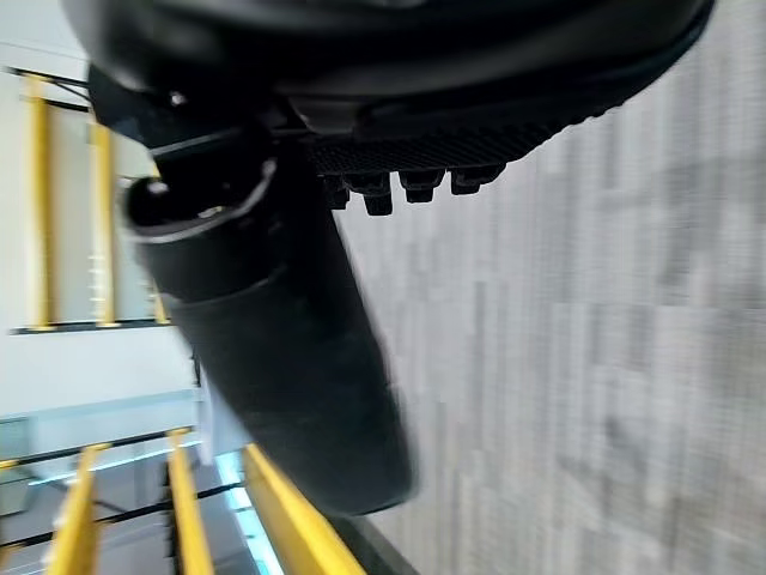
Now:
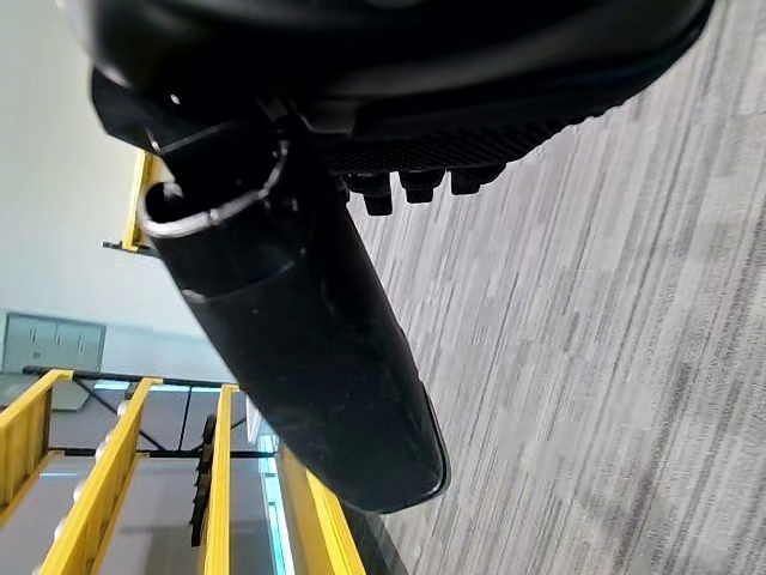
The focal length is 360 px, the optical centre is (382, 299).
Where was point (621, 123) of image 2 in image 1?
hidden
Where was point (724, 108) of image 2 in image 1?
hidden
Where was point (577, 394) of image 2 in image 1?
[434, 336]
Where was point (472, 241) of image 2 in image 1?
[355, 246]
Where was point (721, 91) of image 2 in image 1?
hidden
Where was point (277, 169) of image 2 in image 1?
on the gripper
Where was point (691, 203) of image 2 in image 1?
hidden
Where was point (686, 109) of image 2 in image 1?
hidden
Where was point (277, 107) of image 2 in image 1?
on the gripper
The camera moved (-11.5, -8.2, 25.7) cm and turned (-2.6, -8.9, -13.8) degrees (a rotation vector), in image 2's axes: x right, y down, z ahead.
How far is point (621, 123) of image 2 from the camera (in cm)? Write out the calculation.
Same point in image 1: hidden, so can't triangulate
Estimated depth ≈ 73.6 cm
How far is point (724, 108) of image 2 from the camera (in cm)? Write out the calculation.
Same point in image 1: hidden, so can't triangulate
Estimated depth ≈ 56.6 cm
